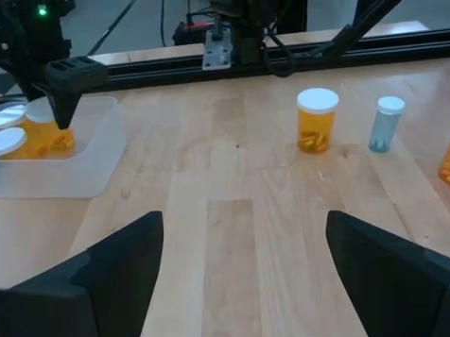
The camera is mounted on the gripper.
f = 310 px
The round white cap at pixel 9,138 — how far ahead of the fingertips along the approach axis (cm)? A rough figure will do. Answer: Something like 24 cm.
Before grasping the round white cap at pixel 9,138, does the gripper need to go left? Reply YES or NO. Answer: YES.
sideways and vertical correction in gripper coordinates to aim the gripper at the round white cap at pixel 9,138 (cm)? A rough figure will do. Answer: Shift 25 cm to the left and 3 cm down.
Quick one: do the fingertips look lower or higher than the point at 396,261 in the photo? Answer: The fingertips are higher in the photo.
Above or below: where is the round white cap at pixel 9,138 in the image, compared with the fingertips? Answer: The round white cap at pixel 9,138 appears above the fingertips in the image.
